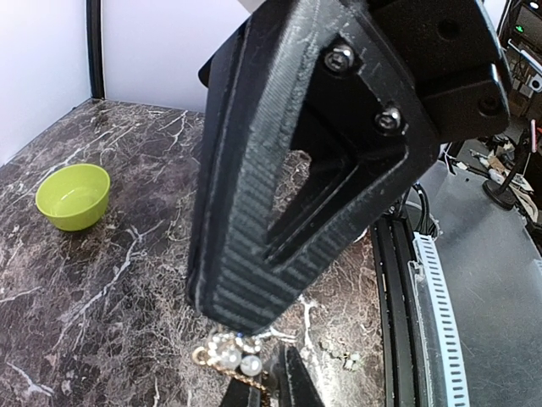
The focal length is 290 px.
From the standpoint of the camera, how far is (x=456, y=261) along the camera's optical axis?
420mm

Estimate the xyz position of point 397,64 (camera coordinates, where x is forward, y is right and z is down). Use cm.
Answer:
(6.6, 3.5, -3.7)

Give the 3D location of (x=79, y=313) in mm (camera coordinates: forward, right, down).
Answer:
(268, -210, 123)

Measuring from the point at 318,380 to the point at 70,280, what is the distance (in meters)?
0.310

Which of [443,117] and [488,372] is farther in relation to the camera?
[488,372]

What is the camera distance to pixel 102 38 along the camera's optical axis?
0.628 meters

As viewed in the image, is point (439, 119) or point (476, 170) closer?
point (439, 119)

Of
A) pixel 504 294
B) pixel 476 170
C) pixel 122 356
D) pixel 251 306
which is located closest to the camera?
pixel 251 306

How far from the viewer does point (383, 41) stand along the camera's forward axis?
62 millimetres

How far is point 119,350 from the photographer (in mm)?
251

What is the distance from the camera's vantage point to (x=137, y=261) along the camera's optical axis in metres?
0.337

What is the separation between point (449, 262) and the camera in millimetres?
417

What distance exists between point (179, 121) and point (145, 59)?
0.790ft

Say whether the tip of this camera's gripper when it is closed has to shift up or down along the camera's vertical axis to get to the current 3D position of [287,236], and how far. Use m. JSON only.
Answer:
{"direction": "up", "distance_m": 0.046}

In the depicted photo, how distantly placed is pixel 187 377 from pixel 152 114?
0.570 meters

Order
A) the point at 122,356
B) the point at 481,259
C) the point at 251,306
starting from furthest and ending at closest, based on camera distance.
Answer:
the point at 481,259, the point at 122,356, the point at 251,306

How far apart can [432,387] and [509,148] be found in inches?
157.42

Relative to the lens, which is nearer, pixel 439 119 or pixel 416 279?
pixel 439 119

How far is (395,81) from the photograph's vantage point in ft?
0.213

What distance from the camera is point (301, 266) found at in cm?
6.3

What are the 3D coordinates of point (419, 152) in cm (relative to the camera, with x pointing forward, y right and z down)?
(7.4, 4.4, -1.5)

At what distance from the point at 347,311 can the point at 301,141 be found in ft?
0.980

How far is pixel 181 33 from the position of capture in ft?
2.000

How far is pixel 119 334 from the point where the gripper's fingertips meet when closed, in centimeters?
24.7

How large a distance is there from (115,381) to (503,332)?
0.531m

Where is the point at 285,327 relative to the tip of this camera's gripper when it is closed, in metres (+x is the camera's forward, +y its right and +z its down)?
(0.215, 0.022, 0.084)

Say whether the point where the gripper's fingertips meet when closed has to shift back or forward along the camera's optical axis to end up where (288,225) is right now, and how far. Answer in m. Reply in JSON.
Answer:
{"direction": "back", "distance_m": 0.017}
